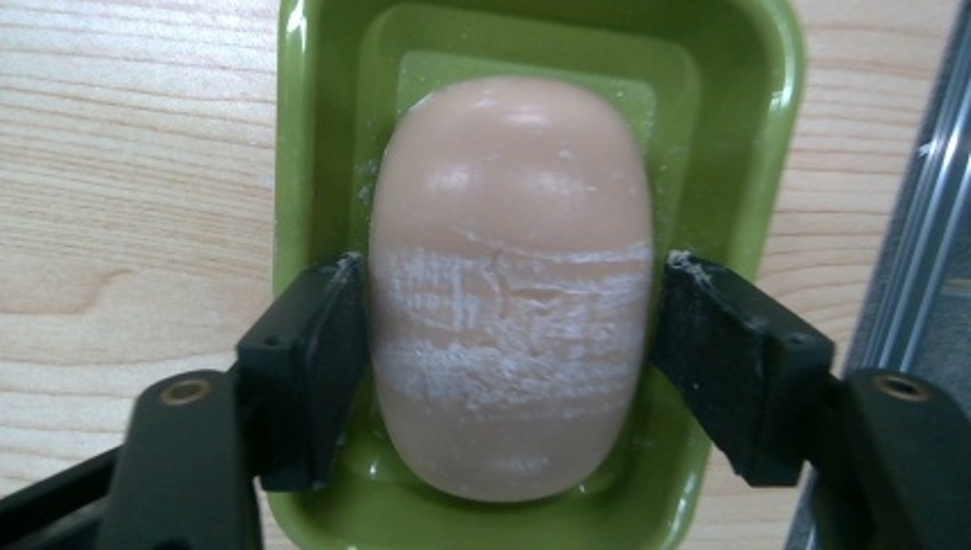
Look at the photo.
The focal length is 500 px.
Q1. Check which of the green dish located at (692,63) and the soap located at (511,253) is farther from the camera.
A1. green dish

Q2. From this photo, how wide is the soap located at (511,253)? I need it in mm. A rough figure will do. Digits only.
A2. 46

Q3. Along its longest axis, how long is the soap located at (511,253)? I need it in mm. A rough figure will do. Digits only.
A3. 70

